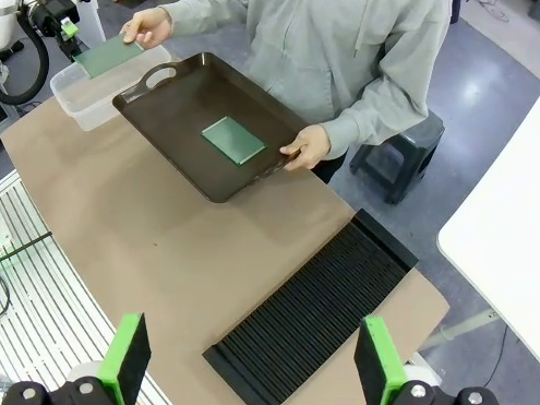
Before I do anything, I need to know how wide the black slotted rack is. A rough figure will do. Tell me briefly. Probably around 18 cm.
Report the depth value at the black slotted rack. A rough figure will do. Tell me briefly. Roughly 79 cm from the viewpoint.
